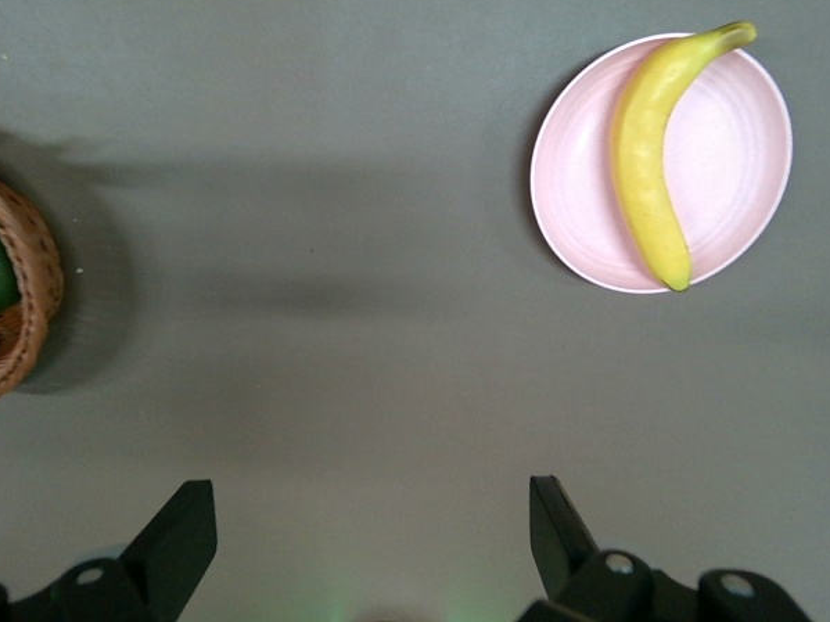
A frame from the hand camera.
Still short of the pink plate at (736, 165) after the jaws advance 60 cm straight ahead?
No
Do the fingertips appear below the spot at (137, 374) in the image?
Yes
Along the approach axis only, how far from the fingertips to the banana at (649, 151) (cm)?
23.8 cm
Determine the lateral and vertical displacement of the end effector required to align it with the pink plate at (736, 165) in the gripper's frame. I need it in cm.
27.0 cm right; 12.8 cm up
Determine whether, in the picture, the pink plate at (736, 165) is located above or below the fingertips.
Above
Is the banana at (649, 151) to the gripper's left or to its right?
Right
